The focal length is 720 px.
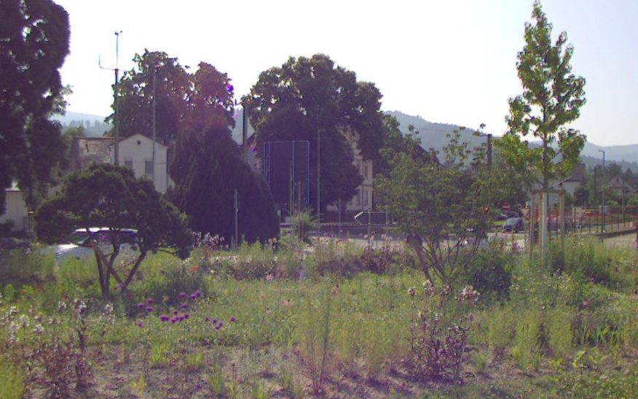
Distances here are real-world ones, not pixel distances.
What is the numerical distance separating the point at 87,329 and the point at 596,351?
5519mm

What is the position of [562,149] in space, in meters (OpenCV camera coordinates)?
(5.47, -1.07, 16.58)

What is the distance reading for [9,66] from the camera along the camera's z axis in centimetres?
3675

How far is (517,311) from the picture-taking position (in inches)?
312

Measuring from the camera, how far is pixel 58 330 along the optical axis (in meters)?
7.61

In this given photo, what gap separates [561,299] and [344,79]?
71722 millimetres

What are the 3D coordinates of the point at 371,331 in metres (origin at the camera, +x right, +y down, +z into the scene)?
(0.45, 1.11, 6.29)

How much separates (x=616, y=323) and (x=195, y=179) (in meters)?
36.0

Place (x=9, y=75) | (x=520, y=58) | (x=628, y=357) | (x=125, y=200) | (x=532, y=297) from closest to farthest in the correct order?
1. (x=628, y=357)
2. (x=532, y=297)
3. (x=125, y=200)
4. (x=520, y=58)
5. (x=9, y=75)

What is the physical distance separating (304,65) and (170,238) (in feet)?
216

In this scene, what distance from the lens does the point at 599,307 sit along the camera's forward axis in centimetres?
953

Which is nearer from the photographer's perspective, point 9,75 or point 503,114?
point 503,114

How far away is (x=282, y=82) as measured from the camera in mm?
78491

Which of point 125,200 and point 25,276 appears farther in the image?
point 25,276

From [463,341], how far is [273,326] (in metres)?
2.15

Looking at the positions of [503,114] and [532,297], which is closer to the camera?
[532,297]

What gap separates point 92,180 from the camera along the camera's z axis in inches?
461

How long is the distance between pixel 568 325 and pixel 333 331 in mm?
3379

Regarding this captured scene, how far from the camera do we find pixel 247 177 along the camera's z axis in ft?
143

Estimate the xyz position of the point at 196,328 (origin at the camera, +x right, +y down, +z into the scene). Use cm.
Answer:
(-139, 139, 796)

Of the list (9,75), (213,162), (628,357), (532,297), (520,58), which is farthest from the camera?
(213,162)

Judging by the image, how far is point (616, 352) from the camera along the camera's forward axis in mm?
7596

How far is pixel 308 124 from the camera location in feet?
253
